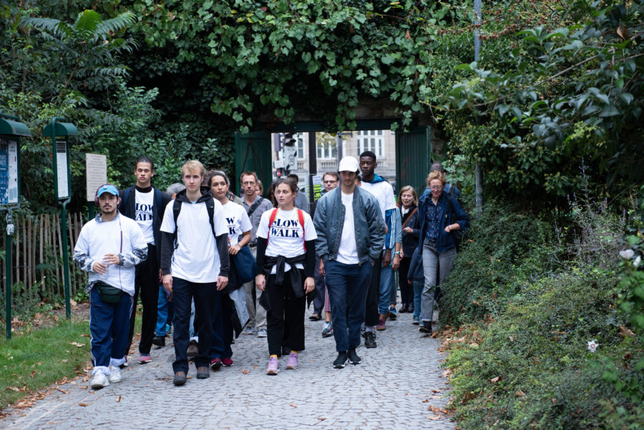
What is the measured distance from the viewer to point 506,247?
8484 mm

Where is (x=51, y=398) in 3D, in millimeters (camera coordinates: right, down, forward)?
(-2535, 1719, 6449)

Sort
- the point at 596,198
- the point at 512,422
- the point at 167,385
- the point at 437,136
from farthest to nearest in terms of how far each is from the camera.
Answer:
the point at 437,136 → the point at 596,198 → the point at 167,385 → the point at 512,422

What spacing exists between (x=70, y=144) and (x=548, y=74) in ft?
33.1

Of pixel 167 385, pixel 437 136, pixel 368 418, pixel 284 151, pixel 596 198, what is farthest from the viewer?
pixel 284 151

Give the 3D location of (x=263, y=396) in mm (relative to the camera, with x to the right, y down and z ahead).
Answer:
(-520, 1614, 6125)

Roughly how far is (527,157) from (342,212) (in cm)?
281

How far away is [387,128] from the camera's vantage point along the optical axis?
15.4m

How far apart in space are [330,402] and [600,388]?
2293 mm

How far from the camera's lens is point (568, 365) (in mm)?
5078

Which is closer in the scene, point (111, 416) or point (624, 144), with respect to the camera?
point (624, 144)

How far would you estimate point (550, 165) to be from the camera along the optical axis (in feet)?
29.0

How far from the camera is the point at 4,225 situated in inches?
415

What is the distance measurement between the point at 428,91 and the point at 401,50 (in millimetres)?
2297

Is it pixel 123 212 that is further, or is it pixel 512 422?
pixel 123 212

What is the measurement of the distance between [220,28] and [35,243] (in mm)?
6099

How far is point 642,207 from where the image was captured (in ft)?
12.9

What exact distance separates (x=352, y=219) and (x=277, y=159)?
22.7m

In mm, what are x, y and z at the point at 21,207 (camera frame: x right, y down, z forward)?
(-4772, -125, 10898)

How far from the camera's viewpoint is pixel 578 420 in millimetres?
4277

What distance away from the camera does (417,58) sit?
47.3ft

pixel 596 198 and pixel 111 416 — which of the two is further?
pixel 596 198

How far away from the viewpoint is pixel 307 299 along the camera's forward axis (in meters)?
7.63
